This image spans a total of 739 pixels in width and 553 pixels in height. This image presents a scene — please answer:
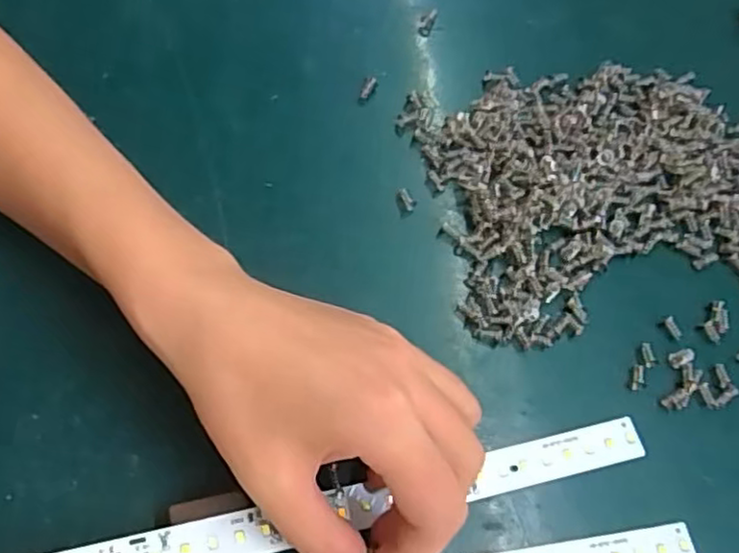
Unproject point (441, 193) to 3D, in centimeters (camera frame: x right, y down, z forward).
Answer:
(3.5, -4.1, 34.2)

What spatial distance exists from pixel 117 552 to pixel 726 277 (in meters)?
0.299

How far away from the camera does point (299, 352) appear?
0.213 metres

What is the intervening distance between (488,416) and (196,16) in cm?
26.2

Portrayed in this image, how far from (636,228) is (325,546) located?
0.715 feet

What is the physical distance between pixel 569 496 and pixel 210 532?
146mm

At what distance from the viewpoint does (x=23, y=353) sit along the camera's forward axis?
27.2 cm

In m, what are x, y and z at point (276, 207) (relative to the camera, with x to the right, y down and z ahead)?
(-0.046, -0.033, 0.328)

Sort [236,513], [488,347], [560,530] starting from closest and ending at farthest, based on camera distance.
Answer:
[236,513]
[560,530]
[488,347]

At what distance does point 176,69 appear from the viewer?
1.165 ft

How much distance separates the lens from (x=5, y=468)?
252mm

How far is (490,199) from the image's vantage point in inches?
13.15

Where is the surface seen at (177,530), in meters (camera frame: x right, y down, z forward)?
(-0.069, 0.091, 0.230)

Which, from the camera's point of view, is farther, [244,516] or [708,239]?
[708,239]

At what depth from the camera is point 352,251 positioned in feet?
1.068

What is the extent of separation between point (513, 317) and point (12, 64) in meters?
0.241

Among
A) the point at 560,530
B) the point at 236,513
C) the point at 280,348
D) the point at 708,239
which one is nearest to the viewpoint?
the point at 280,348

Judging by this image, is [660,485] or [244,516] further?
[660,485]

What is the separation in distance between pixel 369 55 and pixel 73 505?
269 mm

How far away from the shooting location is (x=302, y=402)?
0.207m

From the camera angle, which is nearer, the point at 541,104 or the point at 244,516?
the point at 244,516

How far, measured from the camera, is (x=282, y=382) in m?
0.209

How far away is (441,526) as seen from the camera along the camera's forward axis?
0.698 feet
